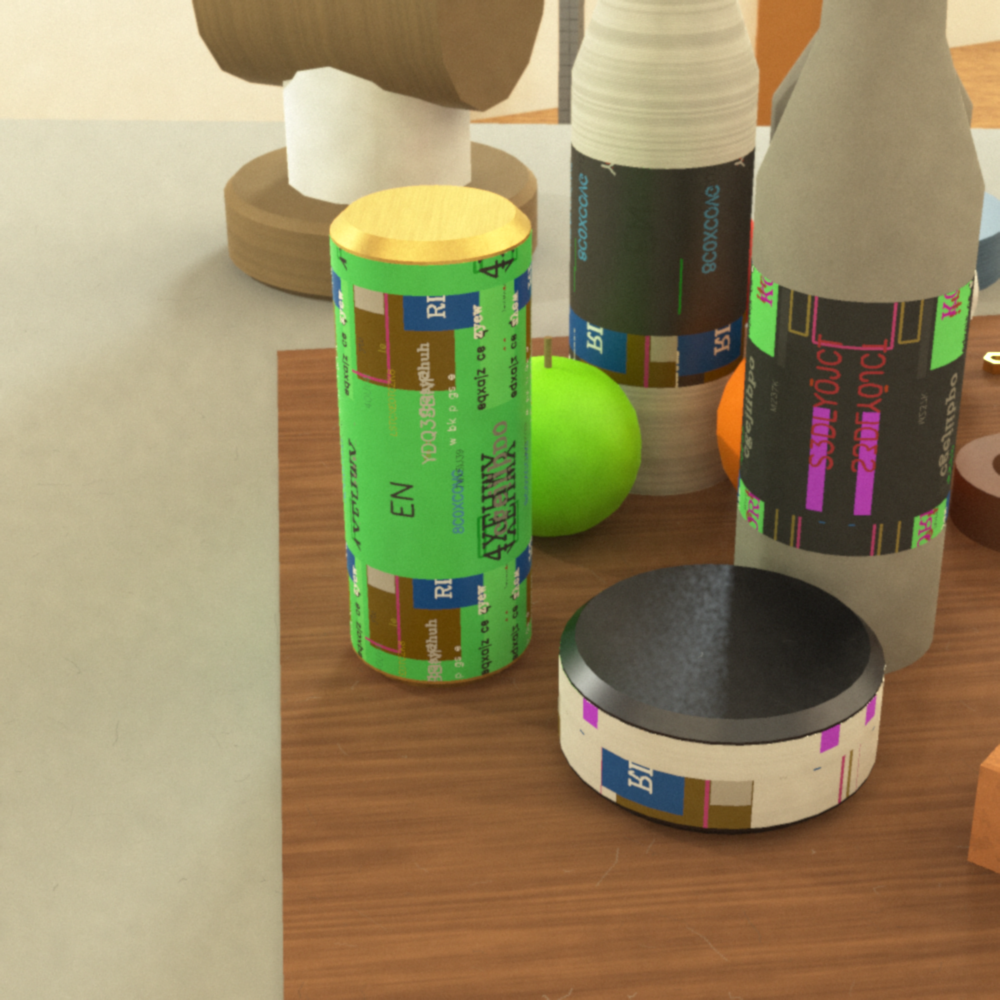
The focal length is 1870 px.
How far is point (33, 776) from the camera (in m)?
0.498
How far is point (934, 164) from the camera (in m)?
0.472
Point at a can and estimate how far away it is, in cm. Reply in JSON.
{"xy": [720, 698], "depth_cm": 46.4}
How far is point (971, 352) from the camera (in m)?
0.745
